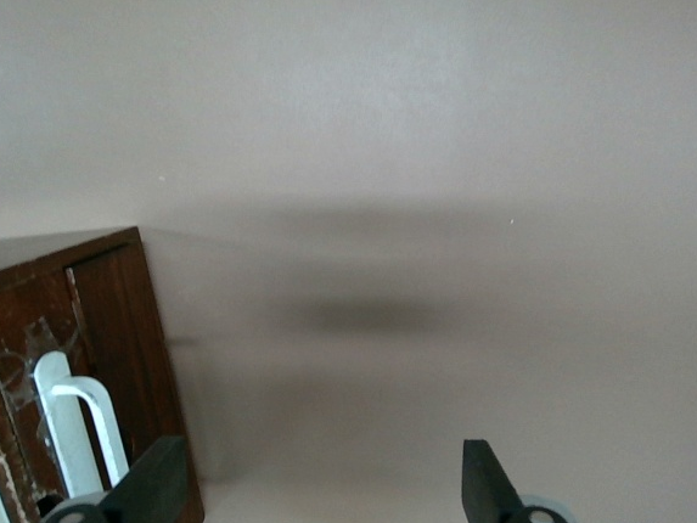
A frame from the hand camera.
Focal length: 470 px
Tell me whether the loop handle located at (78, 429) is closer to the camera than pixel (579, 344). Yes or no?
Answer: yes
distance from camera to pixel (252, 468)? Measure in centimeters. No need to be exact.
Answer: It's about 53 centimeters away.
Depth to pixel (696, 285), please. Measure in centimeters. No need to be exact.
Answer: 44 centimeters.
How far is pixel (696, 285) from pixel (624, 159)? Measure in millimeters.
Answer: I'd say 143 millimeters.
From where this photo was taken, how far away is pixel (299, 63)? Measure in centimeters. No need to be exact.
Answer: Roughly 41 centimeters.
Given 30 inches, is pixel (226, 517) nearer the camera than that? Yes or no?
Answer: yes
